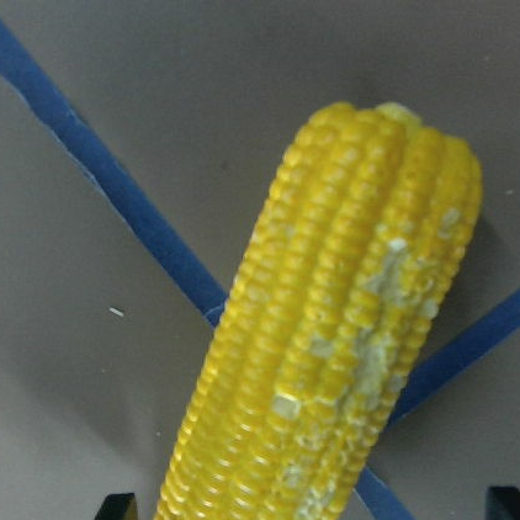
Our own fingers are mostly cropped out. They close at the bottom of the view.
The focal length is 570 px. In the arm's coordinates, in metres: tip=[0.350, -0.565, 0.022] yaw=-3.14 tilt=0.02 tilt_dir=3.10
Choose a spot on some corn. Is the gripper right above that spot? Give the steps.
Corn: pixel (365, 227)
Where the gripper would land: (307, 502)
Gap right in the image: about 0.012 m
Gap up in the image: about 0.077 m
Image right, in the arm's axes = (cos(yaw), sin(yaw)) = (cos(-3.14), sin(-3.14)) = (-1.000, -0.002)
Image up, in the arm's axes = (-sin(yaw), cos(yaw)) = (0.002, -1.000)
Move = gap right * image right + gap up * image up = 0.012 * (-1.000, -0.002) + 0.077 * (0.002, -1.000) = (-0.012, -0.077) m
Goal = tip + move = (0.350, -0.565) + (-0.012, -0.077) = (0.338, -0.642) m
Length of the move = sqrt((-0.012)^2 + (-0.077)^2) = 0.078 m
Lined up (within 0.02 m)? 0.078 >= 0.02, so no
